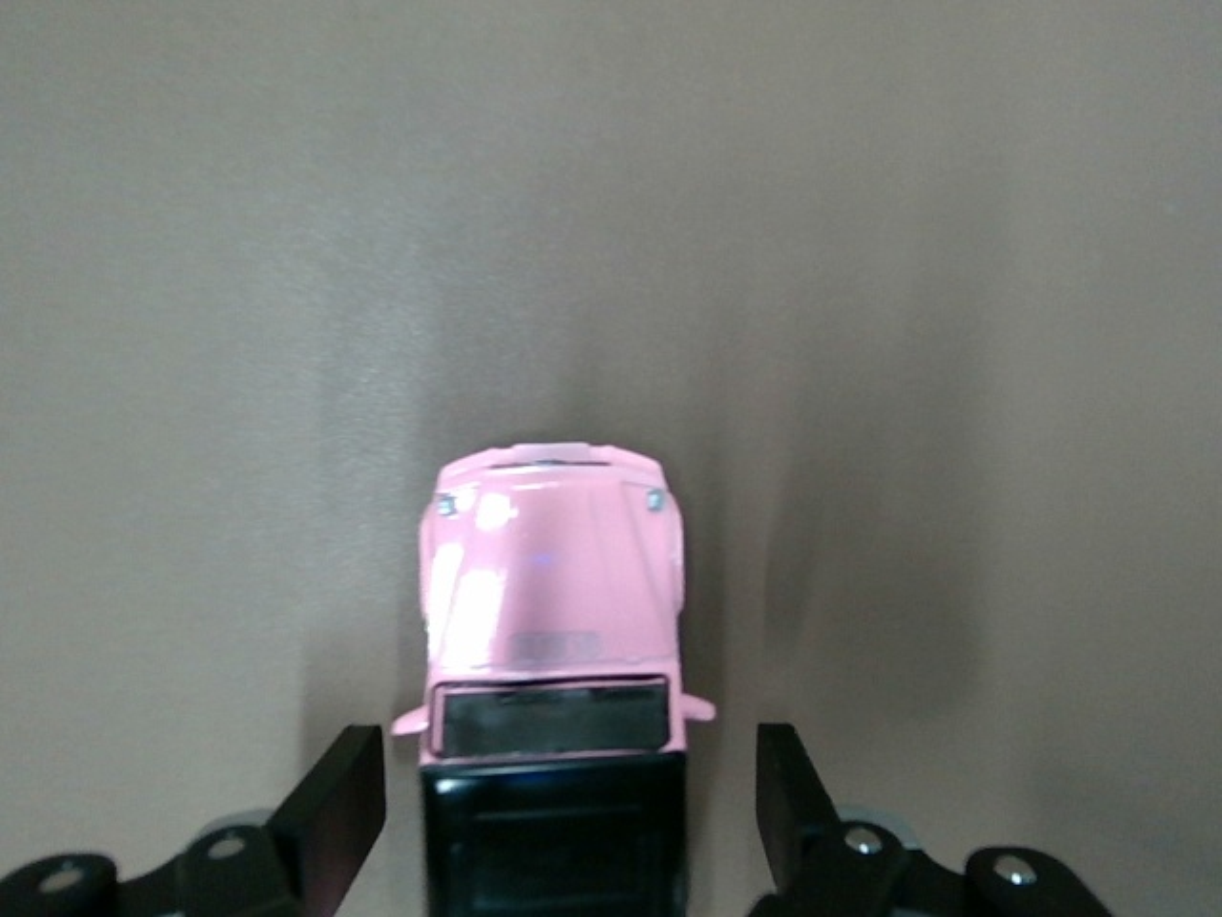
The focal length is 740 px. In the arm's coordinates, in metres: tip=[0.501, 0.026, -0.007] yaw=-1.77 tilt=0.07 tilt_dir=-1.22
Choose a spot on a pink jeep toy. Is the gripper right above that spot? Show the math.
Pink jeep toy: at (548, 721)
Going straight down, the gripper lands at: (570, 746)
Error right in the picture ≈ -0.003 m
Error up in the picture ≈ 0.021 m
Picture right, in the arm's axes = (cos(yaw), sin(yaw)) = (cos(-1.77), sin(-1.77)) = (-0.198, -0.980)
Picture up, in the arm's axes = (-sin(yaw), cos(yaw)) = (0.980, -0.198)
Move = error right × picture right + error up × picture up = -0.003 × (-0.198, -0.980) + 0.021 × (0.980, -0.198) = (0.021, -0.001) m
Goal = tip + move = (0.501, 0.026) + (0.021, -0.001) = (0.522, 0.025) m
Length of the move = √(0.021² + (-0.001)²) = 0.021 m
Lined up (within 0.02 m)? 0.021 ≥ 0.02, so no
